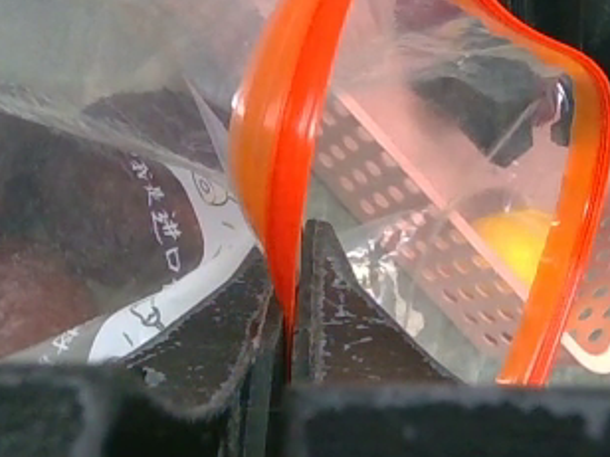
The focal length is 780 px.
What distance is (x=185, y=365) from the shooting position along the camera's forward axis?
9.0 centimetres

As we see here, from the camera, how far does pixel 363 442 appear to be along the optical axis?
0.124 ft

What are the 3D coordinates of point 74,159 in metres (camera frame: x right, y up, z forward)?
(-0.096, 0.029, 0.327)

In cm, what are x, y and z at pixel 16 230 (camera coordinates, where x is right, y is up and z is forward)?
(-11.7, 0.0, 32.3)

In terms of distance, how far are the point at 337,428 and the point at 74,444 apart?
12mm

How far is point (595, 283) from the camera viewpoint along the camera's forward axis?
14.93 inches

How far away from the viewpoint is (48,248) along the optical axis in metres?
0.32

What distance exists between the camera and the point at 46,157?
32.8 cm

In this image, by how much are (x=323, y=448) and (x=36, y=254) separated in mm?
302

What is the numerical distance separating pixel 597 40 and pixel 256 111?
0.738 feet

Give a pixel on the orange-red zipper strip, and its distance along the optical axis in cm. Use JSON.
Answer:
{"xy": [300, 60], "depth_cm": 11.1}

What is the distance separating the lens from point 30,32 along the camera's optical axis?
1.091 ft

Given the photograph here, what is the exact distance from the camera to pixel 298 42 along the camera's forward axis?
0.365ft

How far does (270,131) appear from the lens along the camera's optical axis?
0.368 ft

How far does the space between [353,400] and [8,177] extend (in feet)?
1.04

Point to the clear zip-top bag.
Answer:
(62, 0)
